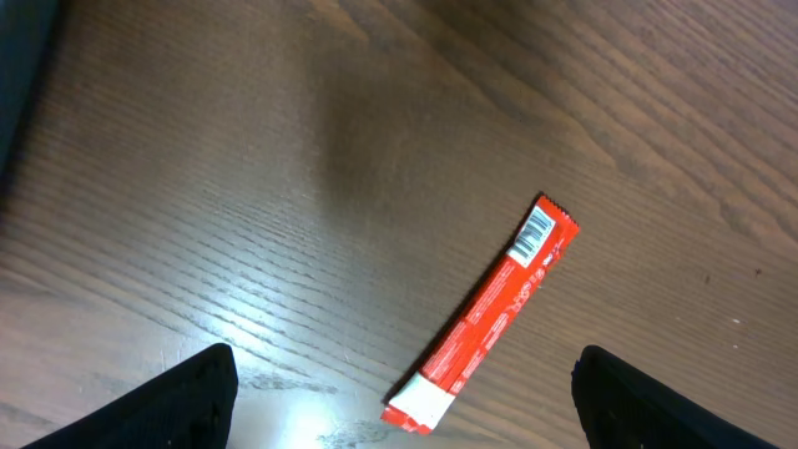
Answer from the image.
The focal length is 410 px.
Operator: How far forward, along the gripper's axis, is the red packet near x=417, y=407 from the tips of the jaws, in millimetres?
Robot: 91 millimeters
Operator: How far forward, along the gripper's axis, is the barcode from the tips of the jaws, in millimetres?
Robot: 135 millimeters
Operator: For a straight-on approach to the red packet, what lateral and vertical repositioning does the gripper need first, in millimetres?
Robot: right by 9 millimeters / down by 123 millimeters
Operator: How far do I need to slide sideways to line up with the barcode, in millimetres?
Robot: right by 77 millimeters
